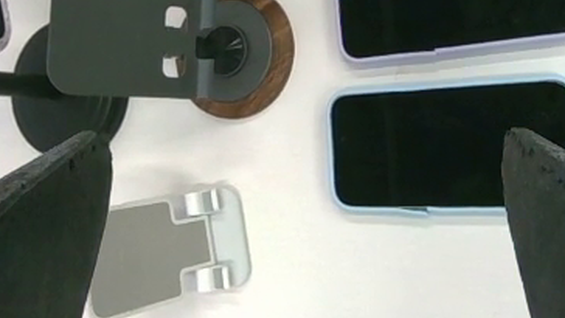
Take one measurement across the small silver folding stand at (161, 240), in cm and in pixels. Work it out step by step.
Physical size ≈ 6.4 cm
Edge pixels: (153, 200), (175, 300)
Size in the image = √((175 − 153)² + (300 − 200)²) = 102 px
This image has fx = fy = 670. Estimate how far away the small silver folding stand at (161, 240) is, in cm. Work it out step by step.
Depth = focal length × physical size / size in the image = 670 × 6.4 / 102 = 42.0 cm
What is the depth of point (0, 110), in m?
0.567
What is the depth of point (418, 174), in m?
0.397
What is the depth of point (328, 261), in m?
0.428
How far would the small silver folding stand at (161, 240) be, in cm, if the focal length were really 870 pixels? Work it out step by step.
Depth = focal length × physical size / size in the image = 870 × 6.4 / 102 = 54.6 cm
